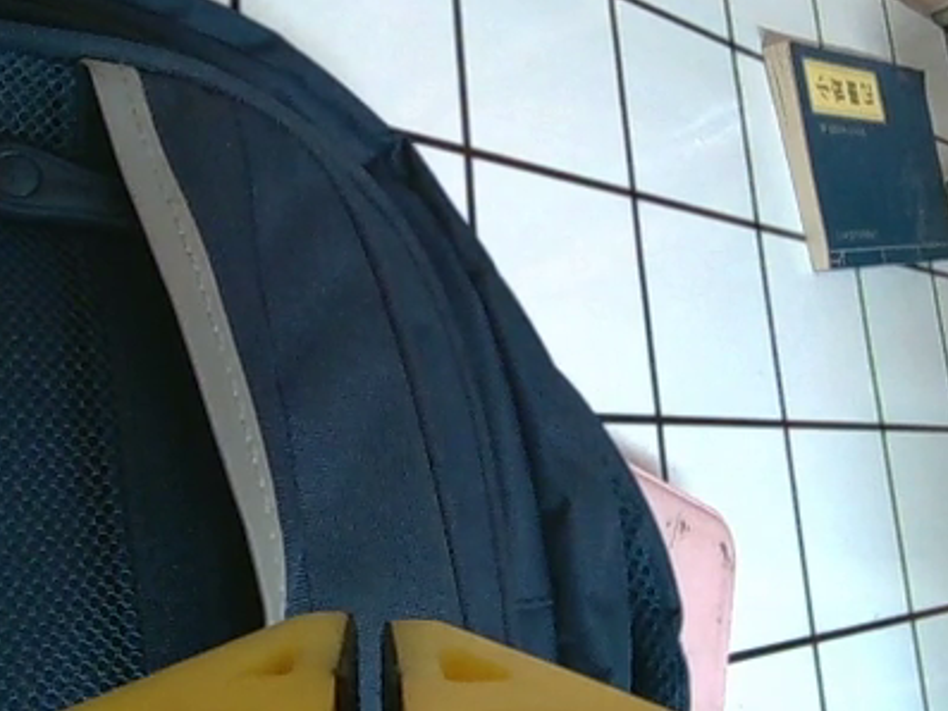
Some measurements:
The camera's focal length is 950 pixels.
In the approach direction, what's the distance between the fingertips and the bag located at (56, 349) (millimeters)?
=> 88 millimeters
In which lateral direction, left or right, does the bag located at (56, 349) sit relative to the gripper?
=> left
